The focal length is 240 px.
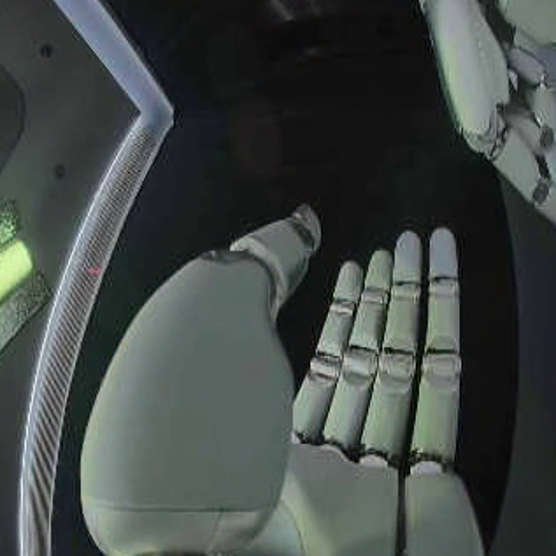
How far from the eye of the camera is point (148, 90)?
60.57 inches

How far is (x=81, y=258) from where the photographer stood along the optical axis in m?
1.320

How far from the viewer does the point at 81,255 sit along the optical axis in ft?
4.351

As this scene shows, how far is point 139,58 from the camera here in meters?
1.356
